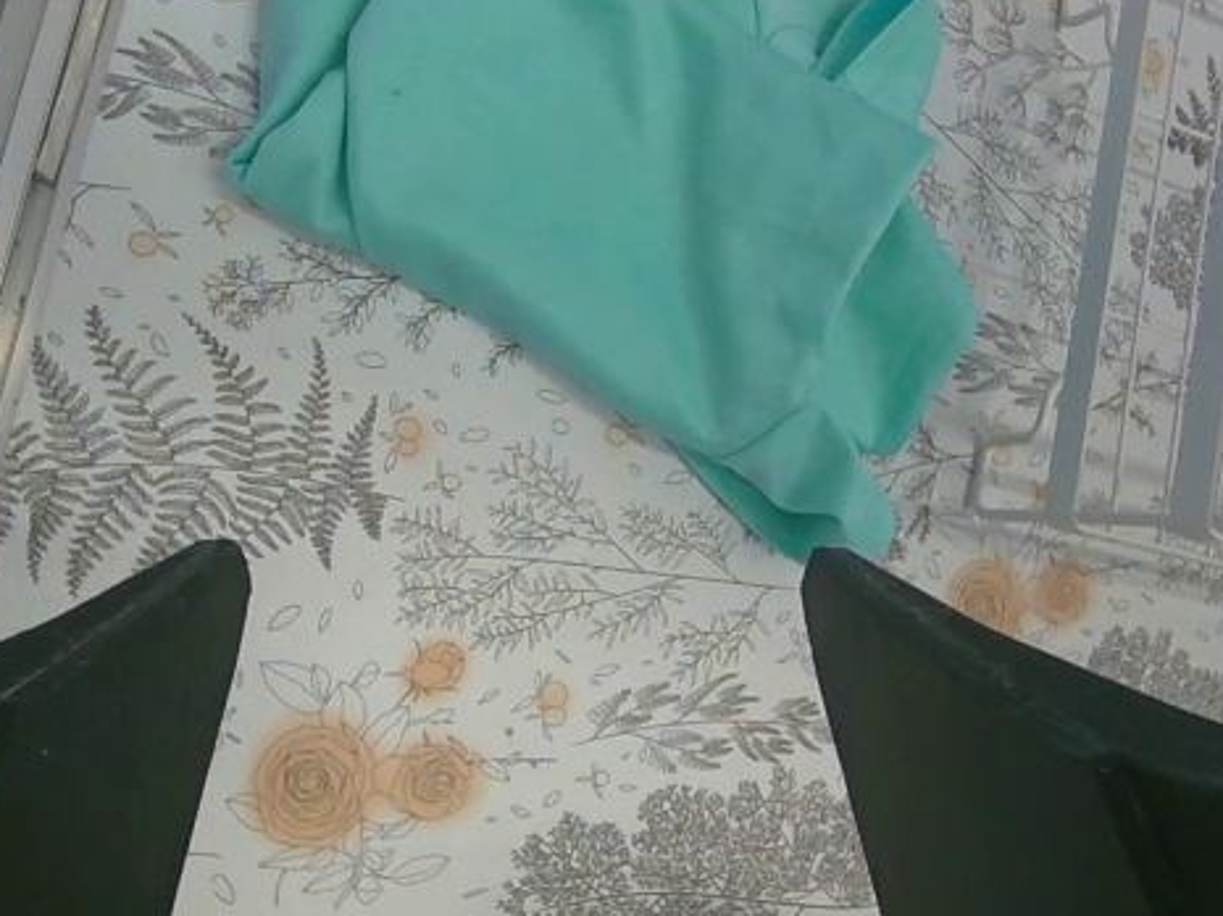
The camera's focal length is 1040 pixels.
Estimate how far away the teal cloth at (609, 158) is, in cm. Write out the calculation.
True size ~ 26.3 cm
Edge pixels: (263, 12), (971, 311)
Apparent size = sqrt((971 - 263)**2 + (311 - 12)**2) = 769 px
Distance = focal length * true size / apparent size = 1040 * 26.3 / 769 = 35.6 cm
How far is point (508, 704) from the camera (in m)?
0.370
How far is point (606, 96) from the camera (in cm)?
36.4
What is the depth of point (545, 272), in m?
0.353
